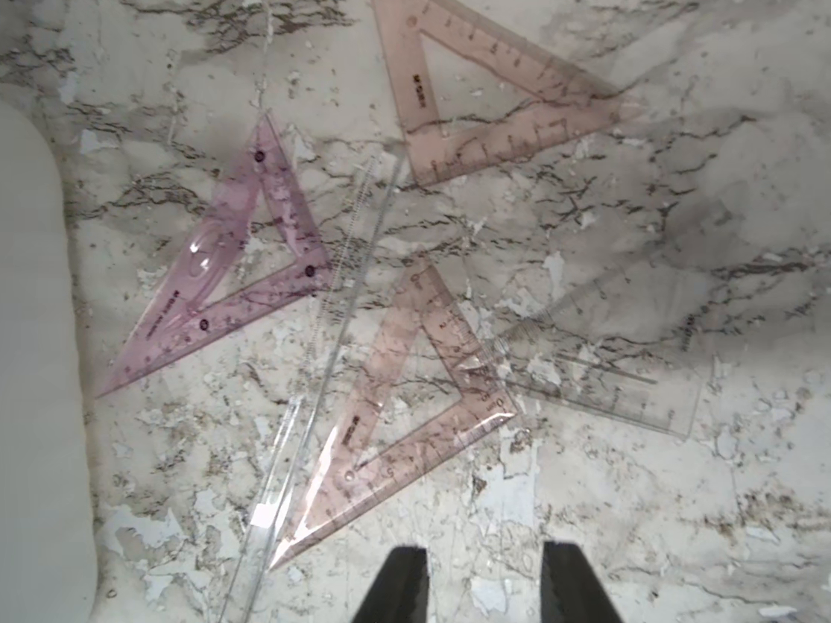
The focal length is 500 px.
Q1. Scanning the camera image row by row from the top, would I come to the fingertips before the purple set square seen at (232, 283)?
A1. no

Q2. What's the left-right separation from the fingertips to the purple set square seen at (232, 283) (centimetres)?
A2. left by 9.7 cm

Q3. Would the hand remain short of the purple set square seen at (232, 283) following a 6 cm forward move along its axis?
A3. yes

